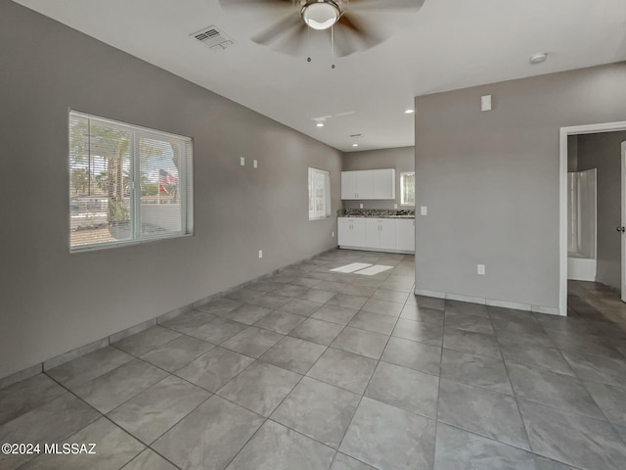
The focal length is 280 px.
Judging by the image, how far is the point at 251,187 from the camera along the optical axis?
4.36 m

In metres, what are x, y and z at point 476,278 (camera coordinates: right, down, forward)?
(2.06, 0.55, 3.54)

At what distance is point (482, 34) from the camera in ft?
7.82

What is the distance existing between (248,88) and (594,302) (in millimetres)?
5023

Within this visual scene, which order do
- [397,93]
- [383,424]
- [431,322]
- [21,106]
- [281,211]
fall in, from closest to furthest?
1. [383,424]
2. [21,106]
3. [431,322]
4. [397,93]
5. [281,211]

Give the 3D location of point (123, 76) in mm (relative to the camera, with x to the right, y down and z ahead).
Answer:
(-1789, -1493, 2660)

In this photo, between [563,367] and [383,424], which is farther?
[563,367]

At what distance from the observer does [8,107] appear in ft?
6.54

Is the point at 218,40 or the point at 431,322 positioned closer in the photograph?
the point at 218,40

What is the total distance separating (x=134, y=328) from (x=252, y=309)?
1.21 m

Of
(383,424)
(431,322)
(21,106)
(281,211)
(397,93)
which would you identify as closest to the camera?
(383,424)

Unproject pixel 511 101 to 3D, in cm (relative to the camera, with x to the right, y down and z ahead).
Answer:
(229, -155, 326)

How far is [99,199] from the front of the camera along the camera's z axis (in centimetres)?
259

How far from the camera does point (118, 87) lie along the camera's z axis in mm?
2625

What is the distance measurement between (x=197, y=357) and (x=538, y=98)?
439 cm

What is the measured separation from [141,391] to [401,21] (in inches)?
117

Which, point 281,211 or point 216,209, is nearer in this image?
point 216,209

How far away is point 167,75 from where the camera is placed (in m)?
3.04

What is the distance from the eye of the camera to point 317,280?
15.3 ft

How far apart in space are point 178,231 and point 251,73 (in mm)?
1987

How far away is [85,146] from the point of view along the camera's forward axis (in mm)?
2477

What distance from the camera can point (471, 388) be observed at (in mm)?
1933

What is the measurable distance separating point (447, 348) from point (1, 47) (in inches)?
161
